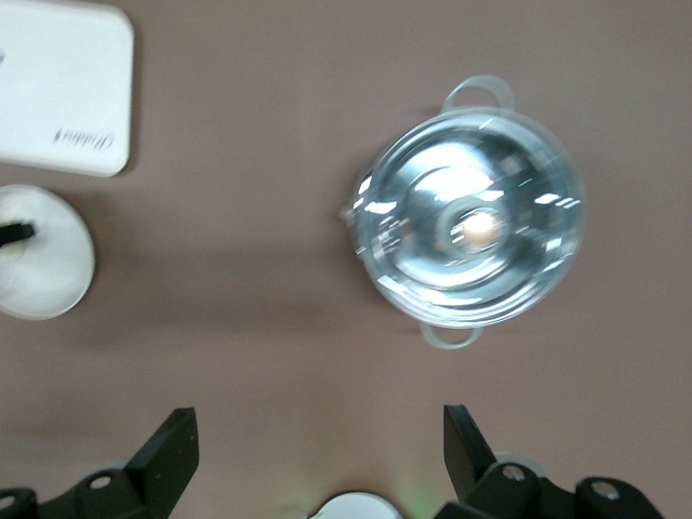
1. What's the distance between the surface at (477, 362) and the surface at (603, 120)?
38.0 cm
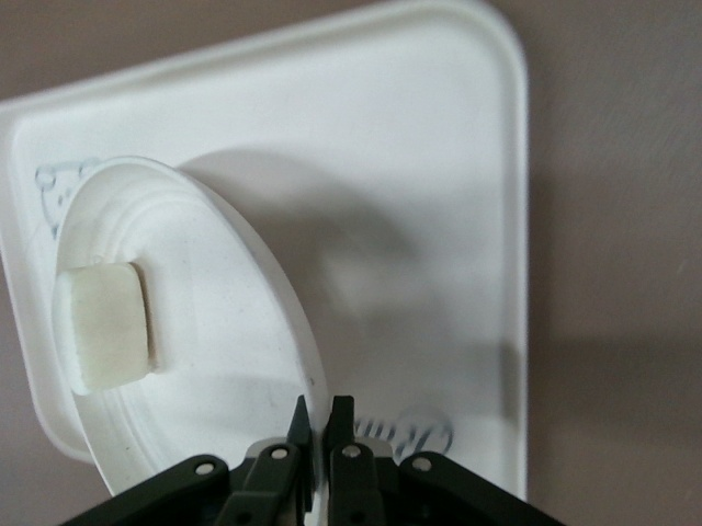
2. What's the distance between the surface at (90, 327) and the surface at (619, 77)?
23.7 cm
